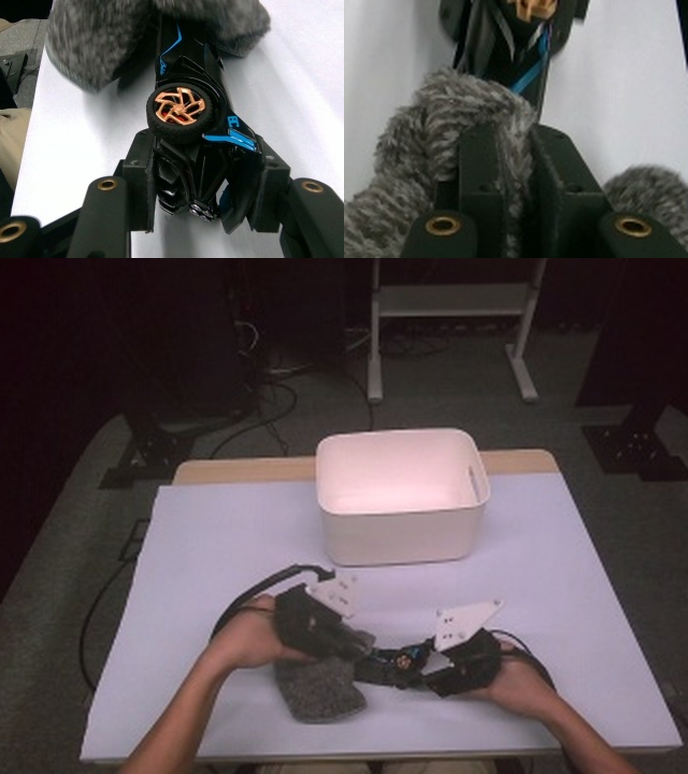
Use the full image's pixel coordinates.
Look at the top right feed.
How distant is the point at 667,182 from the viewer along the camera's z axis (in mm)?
117

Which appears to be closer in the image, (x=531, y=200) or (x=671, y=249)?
(x=671, y=249)

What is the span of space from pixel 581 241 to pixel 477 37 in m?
0.075

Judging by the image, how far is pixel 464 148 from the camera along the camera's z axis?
0.089 metres

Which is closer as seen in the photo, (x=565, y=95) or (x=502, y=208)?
(x=502, y=208)

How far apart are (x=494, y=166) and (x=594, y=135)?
0.402 ft

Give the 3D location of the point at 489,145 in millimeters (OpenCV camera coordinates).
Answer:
(-6, 4, 90)

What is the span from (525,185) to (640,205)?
0.116 feet

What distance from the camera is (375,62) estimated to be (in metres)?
0.194

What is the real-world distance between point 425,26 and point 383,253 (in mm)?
140

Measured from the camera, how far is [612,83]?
0.209m

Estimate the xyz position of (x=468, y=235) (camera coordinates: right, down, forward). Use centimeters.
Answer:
(-0.8, 1.7, 6.6)

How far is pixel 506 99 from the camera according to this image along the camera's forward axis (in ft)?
0.328

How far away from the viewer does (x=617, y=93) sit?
0.208 m

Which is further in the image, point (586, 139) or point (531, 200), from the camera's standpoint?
point (586, 139)

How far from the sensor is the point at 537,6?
137 mm

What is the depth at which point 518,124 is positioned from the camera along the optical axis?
100 mm
